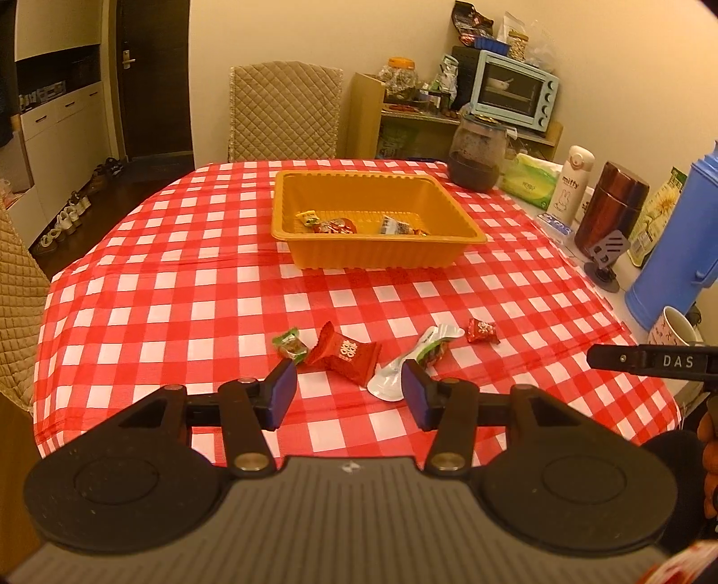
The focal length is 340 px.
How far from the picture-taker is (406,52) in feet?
4.077

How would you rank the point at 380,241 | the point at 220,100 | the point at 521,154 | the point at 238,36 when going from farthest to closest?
the point at 220,100, the point at 238,36, the point at 521,154, the point at 380,241

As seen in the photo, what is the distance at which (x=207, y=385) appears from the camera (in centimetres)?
28.6

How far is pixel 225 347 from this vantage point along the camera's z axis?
12.74 inches

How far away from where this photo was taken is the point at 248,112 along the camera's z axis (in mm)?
1102

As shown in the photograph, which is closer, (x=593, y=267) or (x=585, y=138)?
(x=593, y=267)

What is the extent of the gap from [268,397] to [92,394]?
291 millimetres

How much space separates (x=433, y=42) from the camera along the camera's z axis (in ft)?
4.021

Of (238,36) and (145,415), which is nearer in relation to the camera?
(145,415)

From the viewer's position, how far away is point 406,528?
4.3cm

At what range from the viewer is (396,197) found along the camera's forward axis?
1.845ft

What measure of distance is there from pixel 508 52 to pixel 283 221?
1.313 m

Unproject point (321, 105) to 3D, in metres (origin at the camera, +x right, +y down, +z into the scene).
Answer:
(-0.108, -0.688, 1.166)

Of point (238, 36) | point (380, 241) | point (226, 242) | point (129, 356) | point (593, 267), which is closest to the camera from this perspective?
point (129, 356)

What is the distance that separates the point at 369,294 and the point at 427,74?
139.2 cm

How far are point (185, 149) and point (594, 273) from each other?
321.9 centimetres

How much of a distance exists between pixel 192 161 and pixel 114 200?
2.704 feet

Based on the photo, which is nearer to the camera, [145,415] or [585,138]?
[145,415]

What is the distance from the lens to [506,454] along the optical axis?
0.190ft

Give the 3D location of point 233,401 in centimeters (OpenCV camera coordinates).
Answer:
(-3.3, 3.3, 8.6)

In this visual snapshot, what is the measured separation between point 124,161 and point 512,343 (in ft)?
11.260

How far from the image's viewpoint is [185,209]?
522 mm

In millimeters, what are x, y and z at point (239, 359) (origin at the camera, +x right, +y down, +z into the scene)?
(-110, 75, 316)
